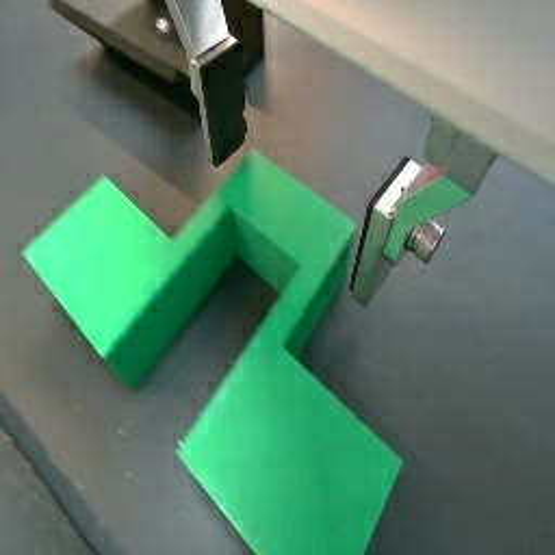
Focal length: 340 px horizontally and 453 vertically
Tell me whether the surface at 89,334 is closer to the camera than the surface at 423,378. yes
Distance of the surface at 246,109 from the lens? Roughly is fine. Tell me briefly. 232 millimeters, roughly.
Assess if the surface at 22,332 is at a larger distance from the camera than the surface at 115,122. no
